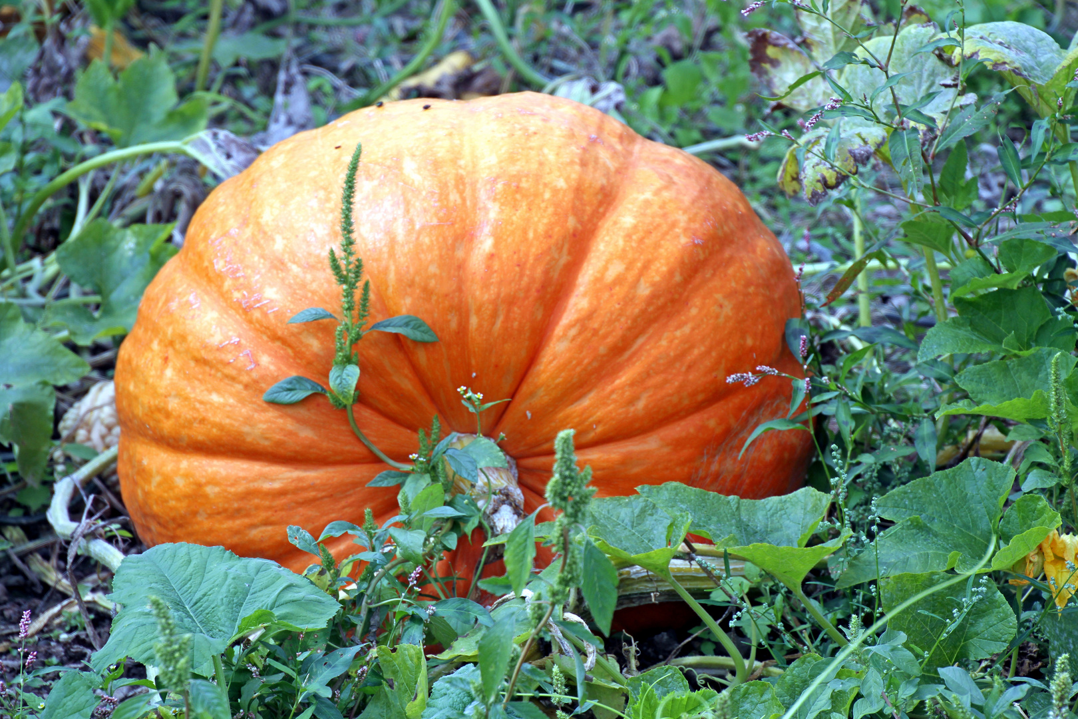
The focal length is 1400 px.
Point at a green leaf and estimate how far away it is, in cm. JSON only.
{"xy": [203, 600], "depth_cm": 99.5}
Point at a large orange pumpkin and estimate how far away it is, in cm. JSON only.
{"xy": [504, 303], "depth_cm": 118.0}
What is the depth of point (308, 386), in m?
1.167
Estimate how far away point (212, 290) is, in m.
1.238
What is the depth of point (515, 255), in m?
1.183
